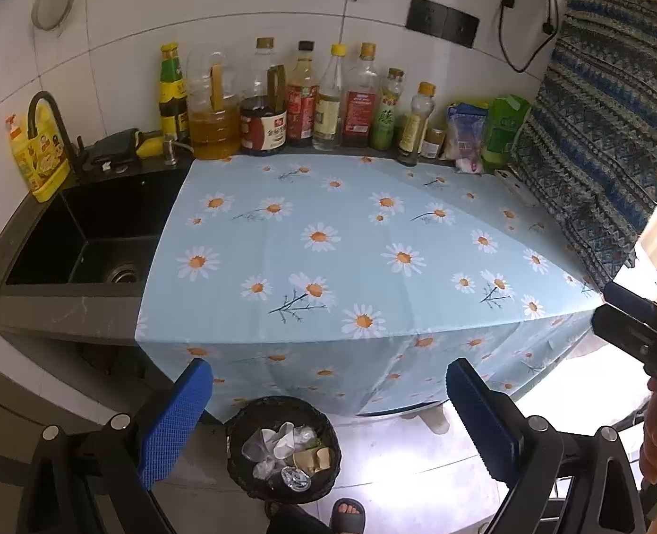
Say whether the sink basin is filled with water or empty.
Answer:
empty
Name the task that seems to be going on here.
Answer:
clearing rubbish off the table
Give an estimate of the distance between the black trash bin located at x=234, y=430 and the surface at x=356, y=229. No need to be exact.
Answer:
Approximately 49 centimetres.
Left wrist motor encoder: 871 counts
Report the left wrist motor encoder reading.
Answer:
871 counts
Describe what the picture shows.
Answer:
Two dark grippers reach toward a table with a light blue daisy-print cloth, with a row of bottles along the wall, a black sink on the left and a bin of rubbish on the floor.
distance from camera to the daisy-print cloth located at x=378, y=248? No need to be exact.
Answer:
Approximately 44 centimetres.
